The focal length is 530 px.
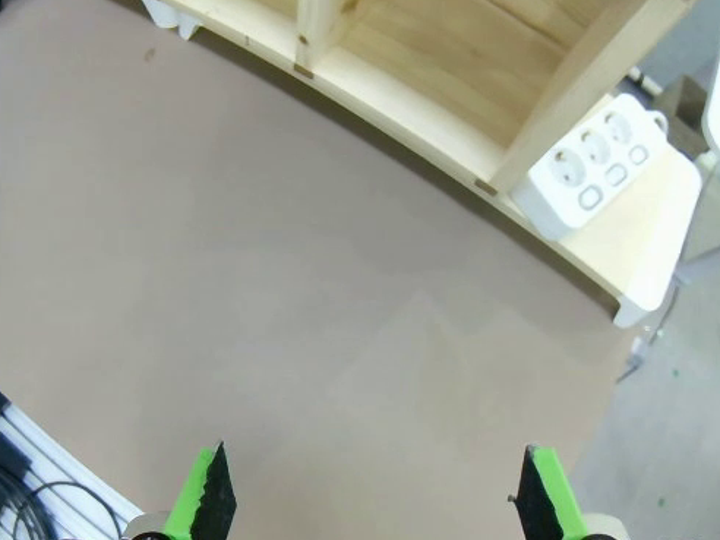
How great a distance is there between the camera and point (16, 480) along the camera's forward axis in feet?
1.657

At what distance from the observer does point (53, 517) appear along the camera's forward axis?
50.6cm

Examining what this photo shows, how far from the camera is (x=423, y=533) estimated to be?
0.429 meters

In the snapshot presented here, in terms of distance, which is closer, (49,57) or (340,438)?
(340,438)

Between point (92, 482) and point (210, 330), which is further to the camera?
point (92, 482)

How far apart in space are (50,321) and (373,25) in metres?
0.408

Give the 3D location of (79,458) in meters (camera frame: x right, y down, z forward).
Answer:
(-0.250, 0.164, 0.404)

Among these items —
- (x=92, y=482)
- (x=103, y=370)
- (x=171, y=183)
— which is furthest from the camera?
(x=92, y=482)

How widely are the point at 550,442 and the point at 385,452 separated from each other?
16.2 cm

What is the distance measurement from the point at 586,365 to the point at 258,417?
1.045 ft

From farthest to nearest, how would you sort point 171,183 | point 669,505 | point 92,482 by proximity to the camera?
point 669,505, point 92,482, point 171,183

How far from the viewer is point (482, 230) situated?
50.8 centimetres

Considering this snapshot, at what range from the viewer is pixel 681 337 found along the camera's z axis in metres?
1.546

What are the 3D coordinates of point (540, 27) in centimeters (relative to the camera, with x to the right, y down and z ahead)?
(18.0, -24.5, 47.3)

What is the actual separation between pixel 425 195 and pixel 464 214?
0.043 m

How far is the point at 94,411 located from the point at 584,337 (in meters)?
0.471

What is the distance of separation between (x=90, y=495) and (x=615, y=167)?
65.5cm

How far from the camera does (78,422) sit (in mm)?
412

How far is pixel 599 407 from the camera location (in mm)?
480

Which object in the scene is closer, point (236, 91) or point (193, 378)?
point (193, 378)

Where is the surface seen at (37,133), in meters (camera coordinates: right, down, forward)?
(-0.336, -0.149, 0.473)

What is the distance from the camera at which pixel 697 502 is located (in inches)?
55.61

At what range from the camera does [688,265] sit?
989mm
